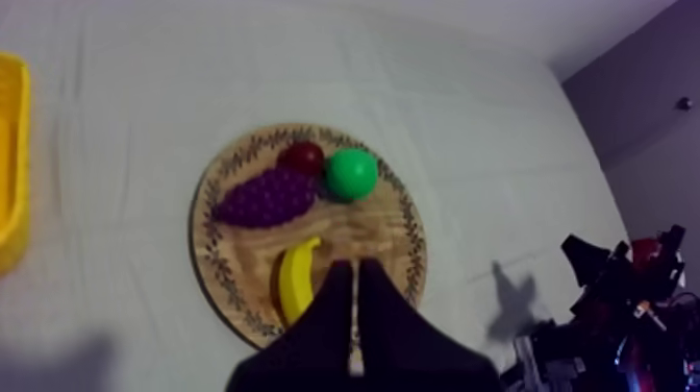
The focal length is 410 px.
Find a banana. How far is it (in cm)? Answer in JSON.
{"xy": [295, 270], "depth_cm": 44.6}
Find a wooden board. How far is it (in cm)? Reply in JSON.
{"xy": [373, 226], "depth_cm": 56.2}
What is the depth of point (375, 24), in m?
0.790
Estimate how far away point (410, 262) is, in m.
0.558
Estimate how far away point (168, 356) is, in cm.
37.3
